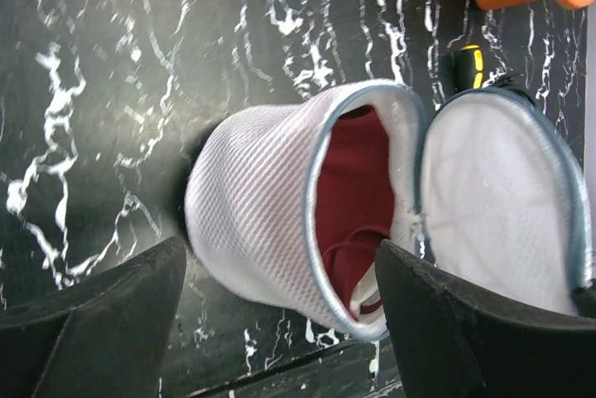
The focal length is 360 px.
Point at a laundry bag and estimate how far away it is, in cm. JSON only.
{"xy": [331, 174], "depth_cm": 27.5}
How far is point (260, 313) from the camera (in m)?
0.331
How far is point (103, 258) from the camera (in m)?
0.268
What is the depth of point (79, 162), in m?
0.256
